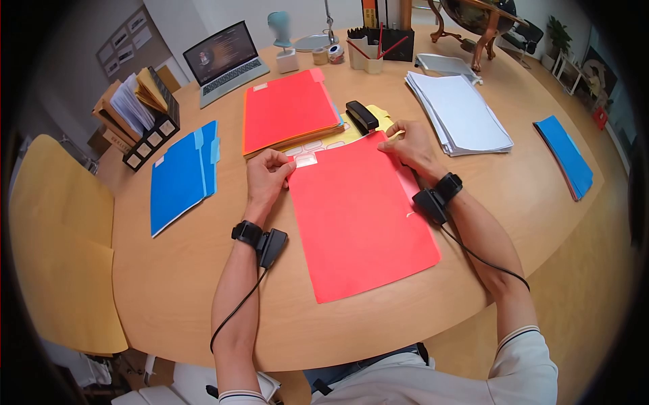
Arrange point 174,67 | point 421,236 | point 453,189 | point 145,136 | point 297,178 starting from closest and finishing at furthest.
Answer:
point 453,189 < point 421,236 < point 297,178 < point 145,136 < point 174,67

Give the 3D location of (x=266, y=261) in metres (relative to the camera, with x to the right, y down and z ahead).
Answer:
(-0.101, 0.103, 0.331)

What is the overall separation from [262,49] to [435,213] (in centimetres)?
93.8

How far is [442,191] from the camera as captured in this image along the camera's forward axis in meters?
0.312

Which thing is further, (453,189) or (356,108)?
(356,108)

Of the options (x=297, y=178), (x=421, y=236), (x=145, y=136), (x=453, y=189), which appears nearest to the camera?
(x=453, y=189)

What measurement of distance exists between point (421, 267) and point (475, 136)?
0.326 metres

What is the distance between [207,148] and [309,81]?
349 mm

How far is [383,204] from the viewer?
371mm

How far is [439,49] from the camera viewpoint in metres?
0.640

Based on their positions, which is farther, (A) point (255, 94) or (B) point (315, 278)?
(A) point (255, 94)

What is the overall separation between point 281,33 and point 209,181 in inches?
20.92

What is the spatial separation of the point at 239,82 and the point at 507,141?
878mm

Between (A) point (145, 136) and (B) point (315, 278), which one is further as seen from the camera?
(A) point (145, 136)

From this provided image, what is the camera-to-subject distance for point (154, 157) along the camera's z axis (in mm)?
551

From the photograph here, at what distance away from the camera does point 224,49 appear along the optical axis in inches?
24.68

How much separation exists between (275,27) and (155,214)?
688mm

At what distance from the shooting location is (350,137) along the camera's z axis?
448mm

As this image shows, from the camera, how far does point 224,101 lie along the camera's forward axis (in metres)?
0.611

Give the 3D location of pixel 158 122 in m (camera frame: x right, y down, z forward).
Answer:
(-0.605, -0.280, 0.528)

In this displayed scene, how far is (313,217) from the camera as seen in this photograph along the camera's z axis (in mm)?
382

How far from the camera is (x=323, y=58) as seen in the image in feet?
1.978

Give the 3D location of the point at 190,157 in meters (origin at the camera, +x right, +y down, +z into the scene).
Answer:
(-0.403, -0.128, 0.511)
